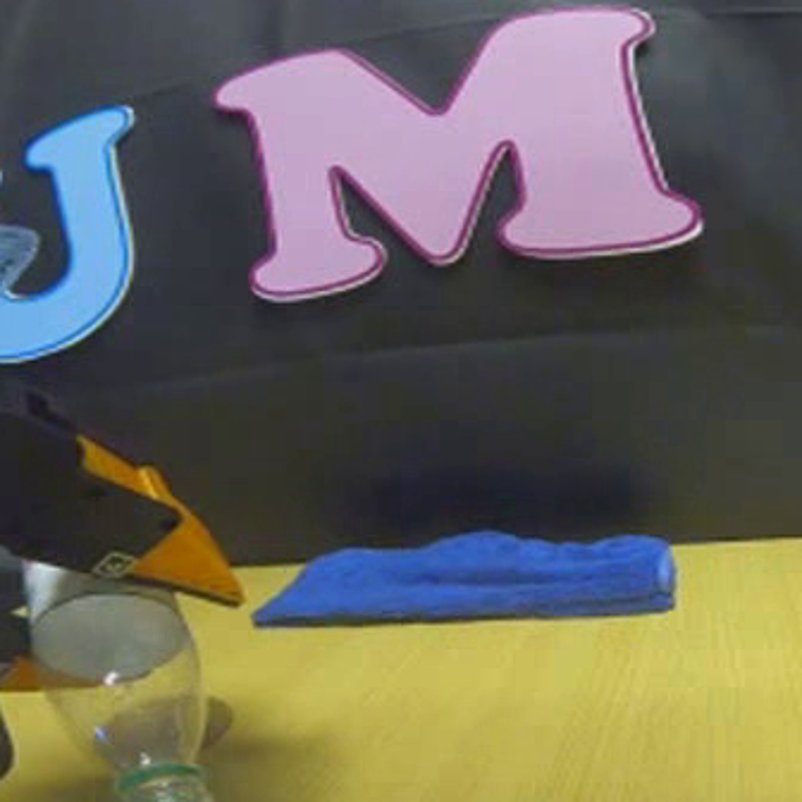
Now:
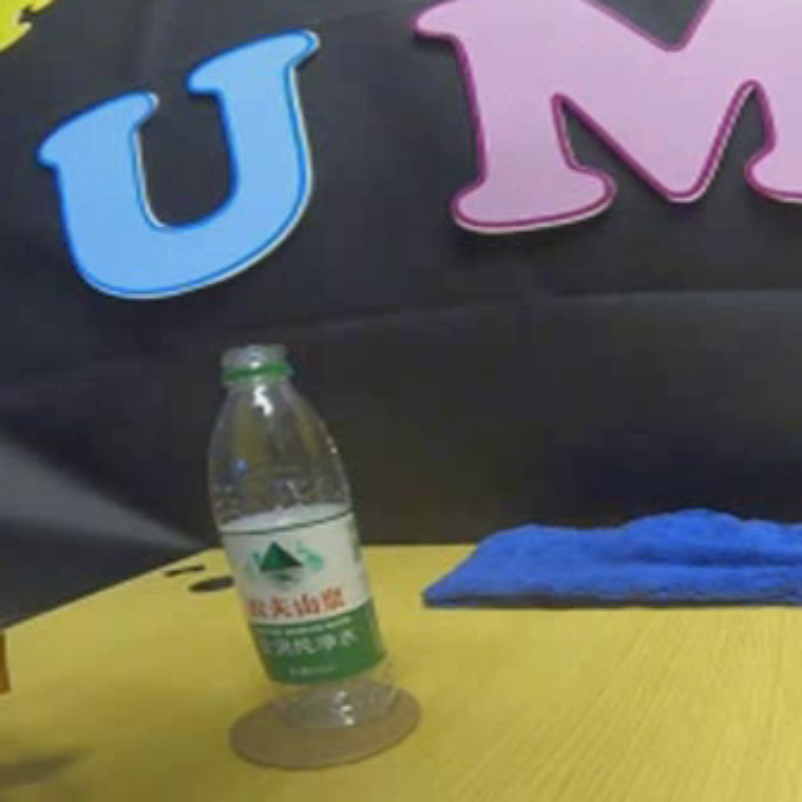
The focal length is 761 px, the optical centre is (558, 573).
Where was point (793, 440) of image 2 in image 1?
[561, 466]
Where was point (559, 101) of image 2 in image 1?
[336, 173]
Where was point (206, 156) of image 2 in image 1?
[44, 230]
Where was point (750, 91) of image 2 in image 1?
[504, 152]
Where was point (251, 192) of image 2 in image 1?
[84, 266]
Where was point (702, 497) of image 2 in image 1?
[488, 519]
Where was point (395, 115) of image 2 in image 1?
[201, 187]
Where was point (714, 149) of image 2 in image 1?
[471, 211]
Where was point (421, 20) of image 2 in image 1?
[220, 93]
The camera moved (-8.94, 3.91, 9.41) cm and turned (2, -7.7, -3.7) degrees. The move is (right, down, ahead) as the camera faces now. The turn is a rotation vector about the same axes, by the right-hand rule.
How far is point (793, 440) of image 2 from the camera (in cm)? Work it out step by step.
Same point in image 1: (561, 466)
Lens distortion: too large to triangulate
Depth by eye ≈ 58.7 cm
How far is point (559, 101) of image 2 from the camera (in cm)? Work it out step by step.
Same point in image 1: (336, 173)
Lens distortion: too large to triangulate
Depth by eye ≈ 49.5 cm
